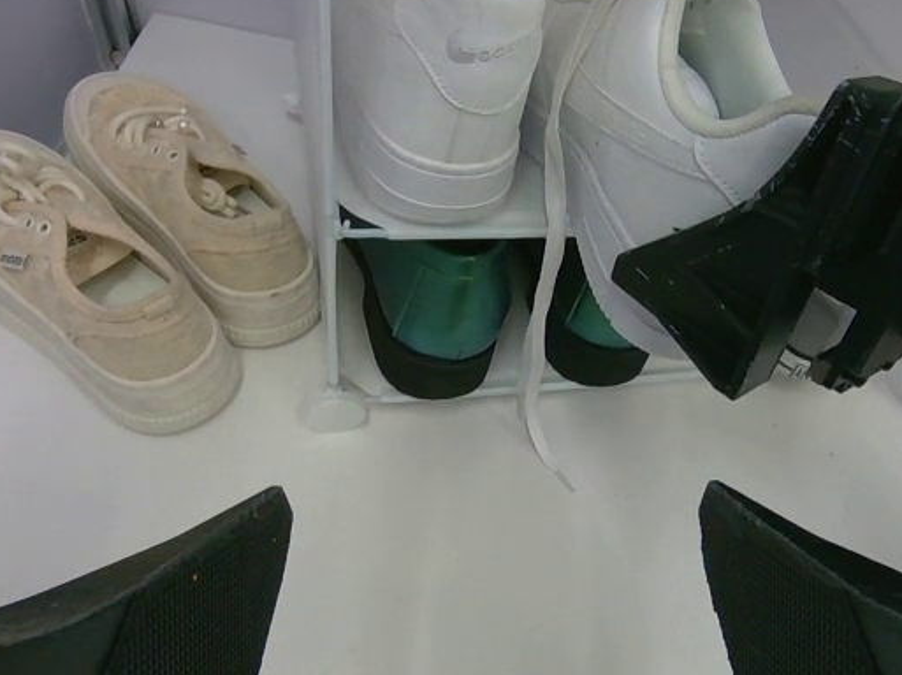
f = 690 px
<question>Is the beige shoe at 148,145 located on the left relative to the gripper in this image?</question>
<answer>Yes</answer>
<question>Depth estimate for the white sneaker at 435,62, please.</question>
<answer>Around 254 millimeters</answer>
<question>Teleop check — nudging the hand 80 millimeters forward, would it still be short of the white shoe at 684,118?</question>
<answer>Yes</answer>
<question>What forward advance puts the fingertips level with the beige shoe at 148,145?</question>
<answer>Around 321 millimeters</answer>
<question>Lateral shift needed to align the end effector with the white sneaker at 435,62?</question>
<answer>Left: 21 millimeters</answer>
